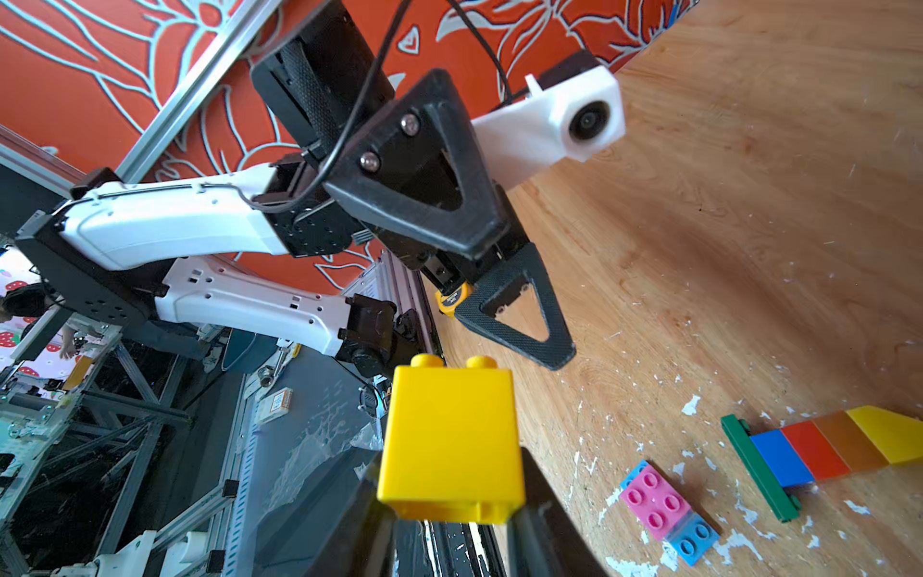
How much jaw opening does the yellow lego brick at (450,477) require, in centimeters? ~3.2 cm.
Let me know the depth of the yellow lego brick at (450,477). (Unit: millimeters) ~74 mm.
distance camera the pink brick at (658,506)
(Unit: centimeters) ~22.8 cm.
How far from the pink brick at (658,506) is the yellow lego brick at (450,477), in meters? ~0.239 m.
